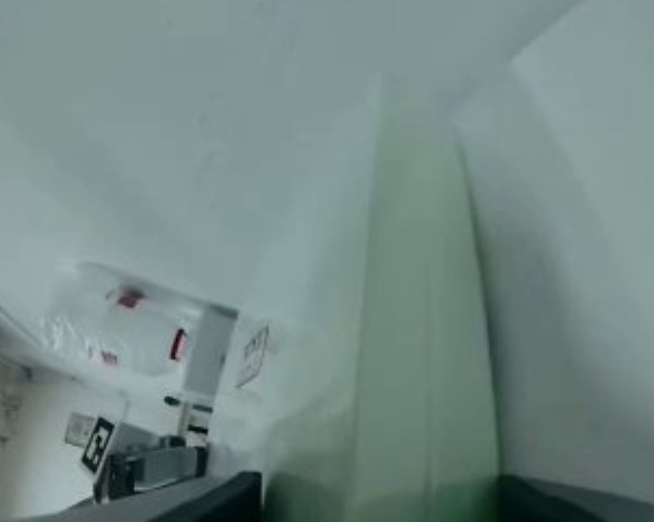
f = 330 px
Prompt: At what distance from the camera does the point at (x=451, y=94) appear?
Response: 39.1 cm

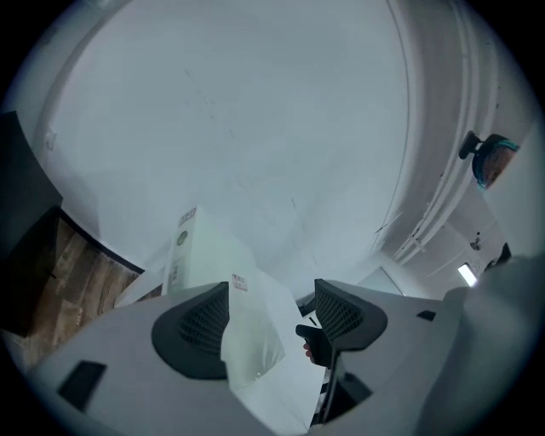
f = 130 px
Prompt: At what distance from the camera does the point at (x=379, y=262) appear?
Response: 213.3 cm

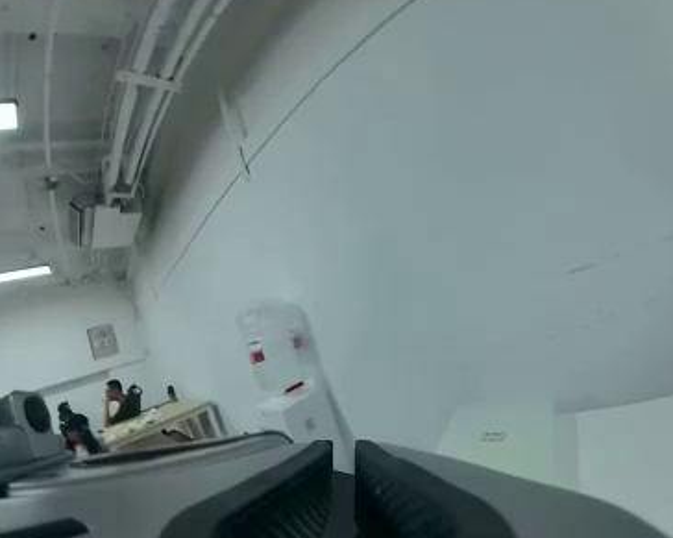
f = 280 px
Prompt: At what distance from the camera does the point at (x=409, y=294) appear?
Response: 97.0 cm

